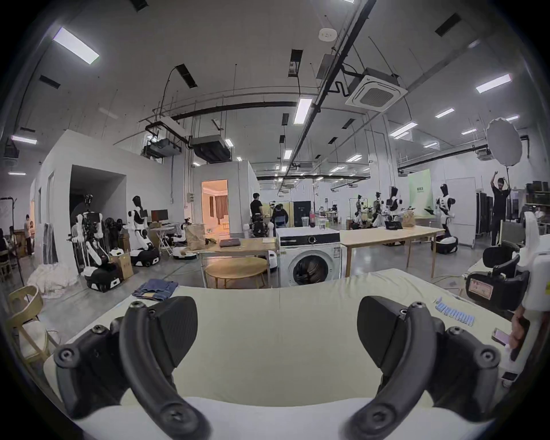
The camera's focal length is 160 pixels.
sensor-to-point at (361, 134) distance - 6.29 metres
d_depth(the point at (327, 125), the point at (322, 301)) - 6.13 metres
camera proximity the point at (388, 131) vs the point at (245, 314) - the point at (245, 314)
